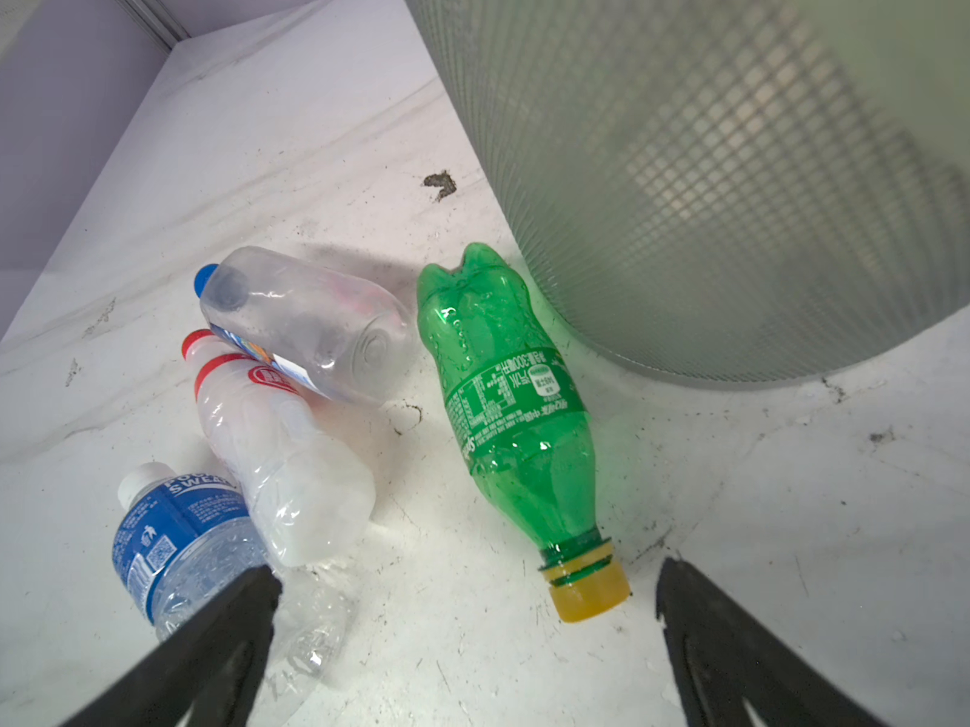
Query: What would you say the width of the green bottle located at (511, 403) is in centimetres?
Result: ~5.4cm.
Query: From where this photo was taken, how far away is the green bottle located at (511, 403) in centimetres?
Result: ~16.6cm.
